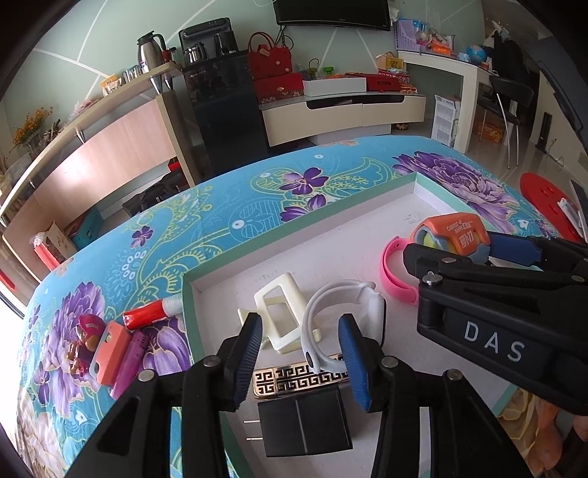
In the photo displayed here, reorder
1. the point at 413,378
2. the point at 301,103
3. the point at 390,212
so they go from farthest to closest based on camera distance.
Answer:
the point at 301,103 → the point at 390,212 → the point at 413,378

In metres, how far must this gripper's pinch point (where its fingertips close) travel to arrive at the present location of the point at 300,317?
0.01

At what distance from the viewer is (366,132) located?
53.87 inches

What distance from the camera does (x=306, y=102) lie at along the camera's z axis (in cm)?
105.1

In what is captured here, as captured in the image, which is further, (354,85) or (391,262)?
(354,85)

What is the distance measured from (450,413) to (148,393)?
9.3cm

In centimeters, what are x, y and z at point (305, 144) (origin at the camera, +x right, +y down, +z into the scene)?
(4.6, -77.7, 138.5)

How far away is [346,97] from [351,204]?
1.31 metres

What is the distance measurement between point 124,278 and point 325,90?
4.566ft

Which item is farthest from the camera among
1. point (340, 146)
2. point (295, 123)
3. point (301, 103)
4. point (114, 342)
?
point (295, 123)

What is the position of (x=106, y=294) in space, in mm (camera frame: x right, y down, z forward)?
(-255, 47, 217)

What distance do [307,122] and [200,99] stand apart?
0.62 metres

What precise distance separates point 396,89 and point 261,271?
71.07 inches

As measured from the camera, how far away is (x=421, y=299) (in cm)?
6.7

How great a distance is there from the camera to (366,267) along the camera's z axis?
19.9 centimetres

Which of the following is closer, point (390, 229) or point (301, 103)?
point (390, 229)

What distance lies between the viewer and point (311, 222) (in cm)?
22.0

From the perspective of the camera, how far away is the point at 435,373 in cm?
12.8

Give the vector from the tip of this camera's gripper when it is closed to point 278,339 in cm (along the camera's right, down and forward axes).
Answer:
(-1.3, 1.8, 1.2)

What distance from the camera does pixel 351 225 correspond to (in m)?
0.23

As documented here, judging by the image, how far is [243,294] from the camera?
0.20 metres

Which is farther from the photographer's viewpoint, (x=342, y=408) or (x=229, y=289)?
(x=229, y=289)

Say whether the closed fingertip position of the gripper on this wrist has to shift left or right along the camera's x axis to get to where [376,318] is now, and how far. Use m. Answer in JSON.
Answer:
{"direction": "right", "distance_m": 0.044}

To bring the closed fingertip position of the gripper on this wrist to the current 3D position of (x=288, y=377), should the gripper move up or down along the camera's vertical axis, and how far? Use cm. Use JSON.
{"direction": "down", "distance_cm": 4.2}

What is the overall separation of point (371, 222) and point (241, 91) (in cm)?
106.4

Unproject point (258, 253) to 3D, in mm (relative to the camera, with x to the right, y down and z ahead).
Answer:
(-38, -5, 213)

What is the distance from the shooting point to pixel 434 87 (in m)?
1.44
